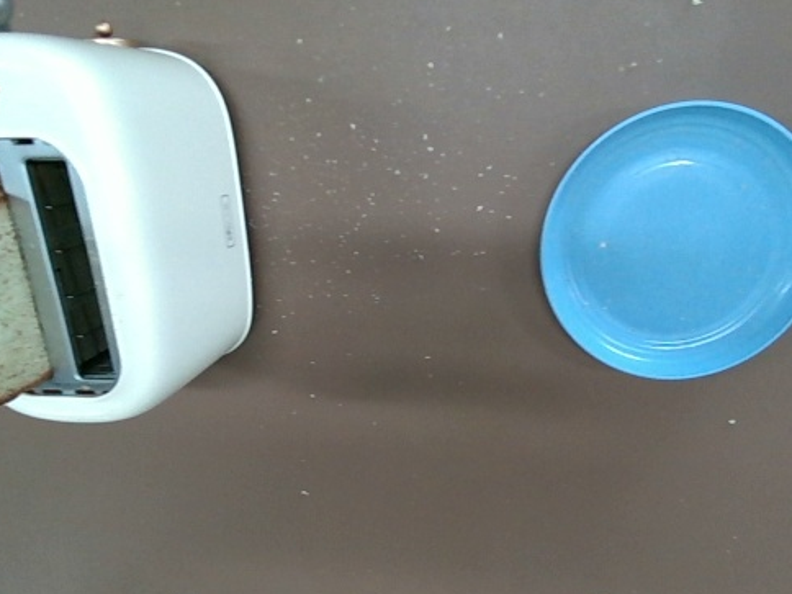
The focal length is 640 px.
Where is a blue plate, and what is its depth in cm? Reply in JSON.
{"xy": [686, 244], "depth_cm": 46.2}
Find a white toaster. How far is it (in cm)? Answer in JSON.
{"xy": [105, 141], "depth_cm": 33.5}
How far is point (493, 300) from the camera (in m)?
0.504
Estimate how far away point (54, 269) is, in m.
0.367
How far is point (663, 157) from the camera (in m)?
0.440
